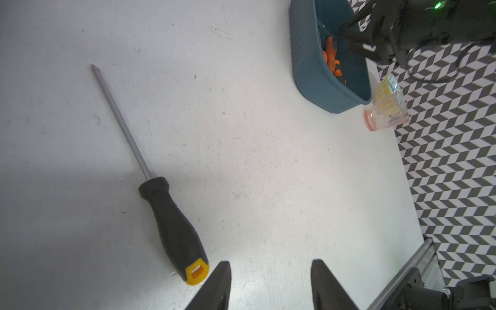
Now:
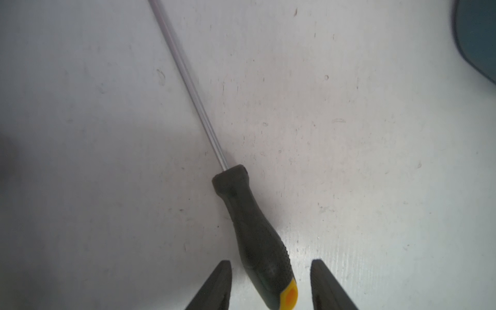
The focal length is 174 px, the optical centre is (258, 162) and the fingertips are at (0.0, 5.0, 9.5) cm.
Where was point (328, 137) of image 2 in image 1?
[232, 149]
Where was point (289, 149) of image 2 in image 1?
[205, 159]
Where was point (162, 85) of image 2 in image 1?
[98, 125]
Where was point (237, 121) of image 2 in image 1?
[162, 144]
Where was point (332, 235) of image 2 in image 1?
[247, 213]
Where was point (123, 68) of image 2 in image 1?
[65, 115]
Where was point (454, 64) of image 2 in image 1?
[301, 102]
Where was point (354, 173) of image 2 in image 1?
[254, 170]
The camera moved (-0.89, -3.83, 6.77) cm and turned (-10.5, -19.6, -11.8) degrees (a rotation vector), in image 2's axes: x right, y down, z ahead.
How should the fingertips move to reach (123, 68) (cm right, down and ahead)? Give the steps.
Same point in image 1: (65, 115)
Lens distortion: small
Without the rotation = (65, 115) rotated by (10.5, 19.6, 11.8) degrees = (168, 68)
Shift in x = 168 − 123 = 45 px
Pixels from centre = 168 − 258 = -90 px
Depth = (focal length × move right − pixels from centre × move ahead) ÷ shift = (174 × (-0.89) − (-90) × 6.77) ÷ 45 = (-154.86 − (-609.3)) ÷ 45 = 454.44 ÷ 45 = 10.1 cm
Right of the camera ≈ -7.9 cm
Down from the camera ≈ -5.2 cm
From the fingertips = (right, down, depth) − fingertips = (-7.9, -5.2, 10.1) − (0.0, 5.0, 9.5) = (-7.9, -10.2, 0.6) cm
Would closing now pinch that exact spot? no
